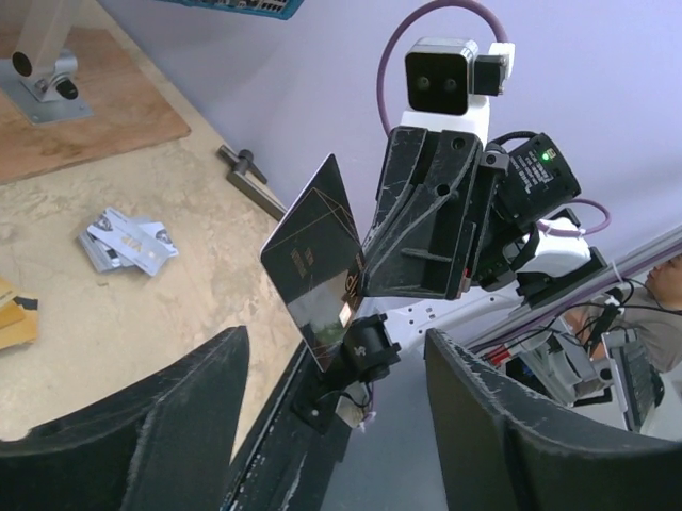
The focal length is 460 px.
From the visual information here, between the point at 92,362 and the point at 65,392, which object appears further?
the point at 92,362

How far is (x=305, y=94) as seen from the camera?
32.88 inches

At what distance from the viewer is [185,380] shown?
0.314ft

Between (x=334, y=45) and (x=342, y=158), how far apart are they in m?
0.20

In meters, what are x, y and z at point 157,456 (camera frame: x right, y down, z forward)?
(-0.031, 0.034, 0.077)

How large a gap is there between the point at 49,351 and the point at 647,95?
2.844ft

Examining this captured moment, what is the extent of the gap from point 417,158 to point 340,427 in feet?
1.75

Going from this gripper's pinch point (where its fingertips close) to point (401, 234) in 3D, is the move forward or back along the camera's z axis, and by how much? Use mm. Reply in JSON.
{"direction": "forward", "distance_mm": 87}

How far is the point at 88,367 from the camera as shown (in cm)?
48.9

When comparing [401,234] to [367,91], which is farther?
[367,91]

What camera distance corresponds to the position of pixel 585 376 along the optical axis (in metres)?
0.87

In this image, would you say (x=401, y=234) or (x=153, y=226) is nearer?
(x=401, y=234)

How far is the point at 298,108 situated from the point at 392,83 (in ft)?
0.59

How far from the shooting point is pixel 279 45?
0.81 metres

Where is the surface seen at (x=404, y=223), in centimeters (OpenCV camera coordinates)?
(3.4, -1.7, 24.1)

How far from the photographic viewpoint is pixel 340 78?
805mm

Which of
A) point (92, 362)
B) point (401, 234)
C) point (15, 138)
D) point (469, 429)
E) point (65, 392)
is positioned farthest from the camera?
point (15, 138)

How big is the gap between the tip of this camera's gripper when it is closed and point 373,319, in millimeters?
511

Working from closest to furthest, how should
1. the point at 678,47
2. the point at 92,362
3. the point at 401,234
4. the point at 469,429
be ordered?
the point at 469,429, the point at 401,234, the point at 92,362, the point at 678,47

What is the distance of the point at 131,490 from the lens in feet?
0.23

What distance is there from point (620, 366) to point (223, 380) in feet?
2.57

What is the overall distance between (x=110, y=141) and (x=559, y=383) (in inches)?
55.18

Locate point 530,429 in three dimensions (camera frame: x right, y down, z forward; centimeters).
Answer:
(2.9, 2.6, 6.7)

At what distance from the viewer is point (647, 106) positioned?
689mm

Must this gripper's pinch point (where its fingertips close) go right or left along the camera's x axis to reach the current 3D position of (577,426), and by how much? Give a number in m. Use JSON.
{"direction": "right", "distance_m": 0.039}

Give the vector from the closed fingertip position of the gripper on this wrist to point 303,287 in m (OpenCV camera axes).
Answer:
(-0.012, -0.014, 0.022)

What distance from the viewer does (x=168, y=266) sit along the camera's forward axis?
637 millimetres
